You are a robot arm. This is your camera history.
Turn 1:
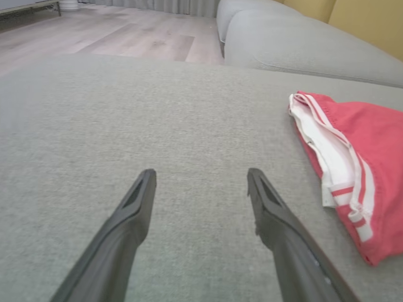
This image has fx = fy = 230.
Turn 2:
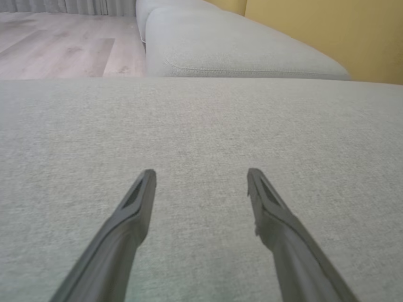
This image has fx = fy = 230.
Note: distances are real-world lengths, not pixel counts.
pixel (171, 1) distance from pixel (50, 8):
235 centimetres.
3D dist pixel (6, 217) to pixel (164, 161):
11 centimetres.
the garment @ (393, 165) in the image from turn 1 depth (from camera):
18 centimetres.
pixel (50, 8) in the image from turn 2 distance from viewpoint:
287 centimetres.
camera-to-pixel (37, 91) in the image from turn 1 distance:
28 centimetres.
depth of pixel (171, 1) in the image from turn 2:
150 centimetres.
